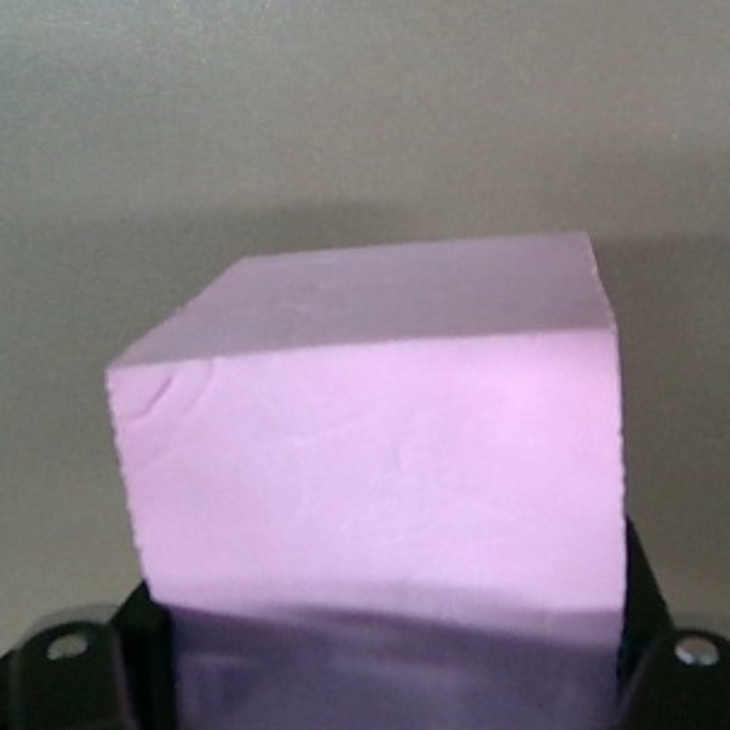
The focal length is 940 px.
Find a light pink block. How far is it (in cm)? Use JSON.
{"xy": [371, 436], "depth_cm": 11.7}
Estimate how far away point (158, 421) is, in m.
0.117
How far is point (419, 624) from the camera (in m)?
0.122
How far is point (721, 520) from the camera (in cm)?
24.9
